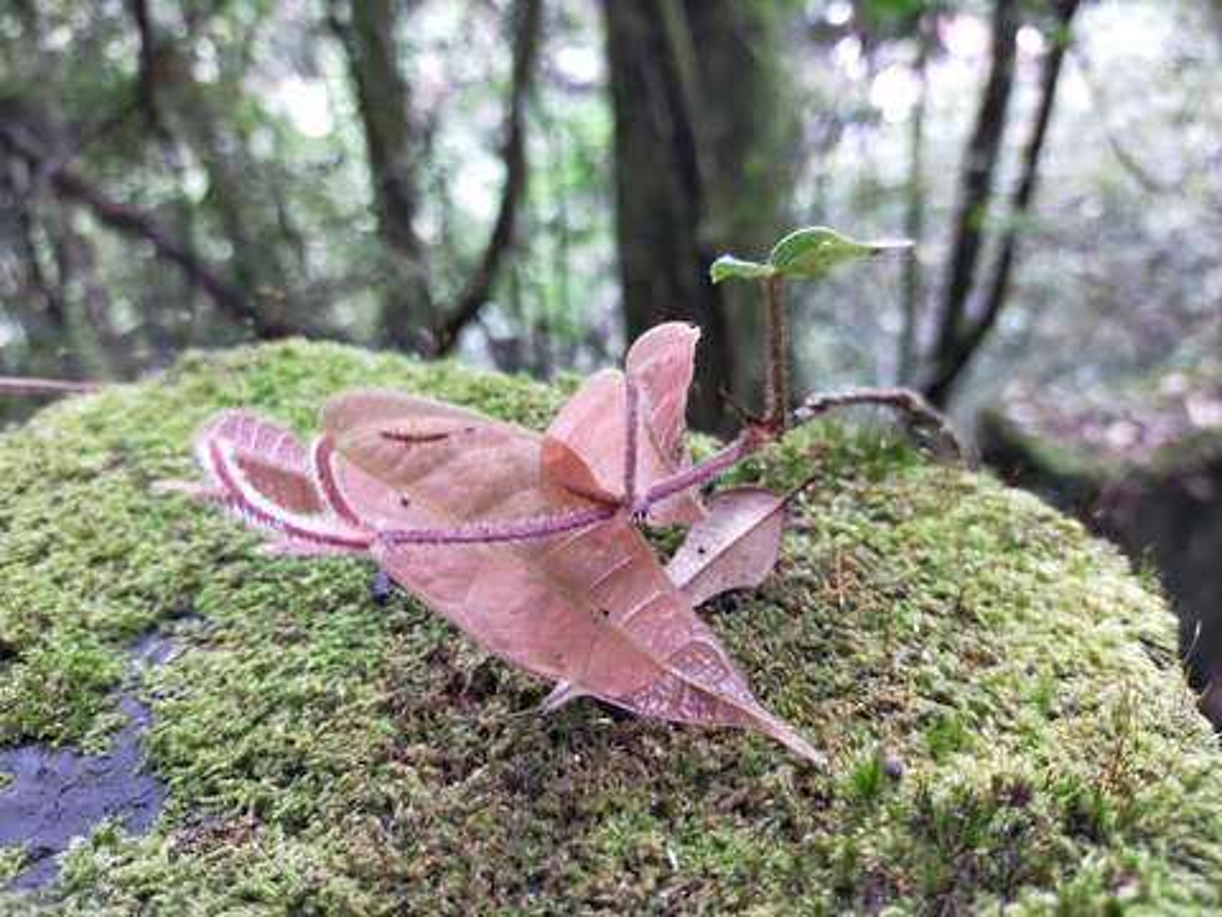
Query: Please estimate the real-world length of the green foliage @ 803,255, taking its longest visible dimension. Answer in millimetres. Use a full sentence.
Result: The longest side of the green foliage @ 803,255 is approximately 38 mm.
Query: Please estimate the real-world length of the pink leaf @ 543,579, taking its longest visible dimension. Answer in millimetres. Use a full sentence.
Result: The longest side of the pink leaf @ 543,579 is approximately 111 mm.
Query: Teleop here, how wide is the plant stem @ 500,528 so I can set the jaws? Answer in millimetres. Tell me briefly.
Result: For the plant stem @ 500,528, the width is 3 mm.
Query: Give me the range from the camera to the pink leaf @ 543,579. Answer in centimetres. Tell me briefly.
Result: The pink leaf @ 543,579 sits 32.3 cm from the camera.
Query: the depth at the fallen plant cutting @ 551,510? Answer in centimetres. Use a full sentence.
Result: The distance between the lens and the fallen plant cutting @ 551,510 is 33.0 cm.
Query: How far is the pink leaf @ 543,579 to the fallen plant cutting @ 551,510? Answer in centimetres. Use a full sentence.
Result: The fallen plant cutting @ 551,510 lies at a distance from the pink leaf @ 543,579 of about 1.4 cm.
